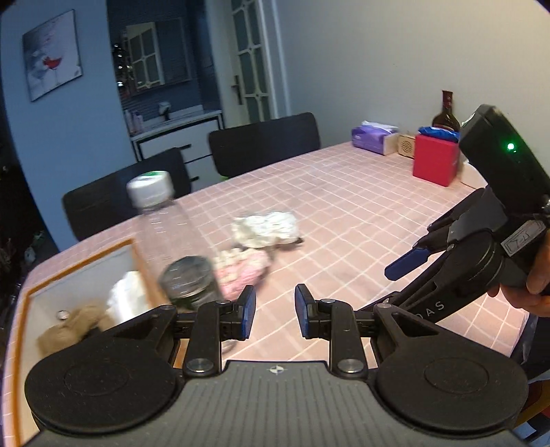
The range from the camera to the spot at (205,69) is 1892 millimeters.
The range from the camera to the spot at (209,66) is 1800 millimeters.
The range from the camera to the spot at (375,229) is 470 millimeters.
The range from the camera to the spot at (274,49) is 1113 millimeters.
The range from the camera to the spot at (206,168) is 2076 millimeters.
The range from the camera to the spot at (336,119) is 1048 millimeters.
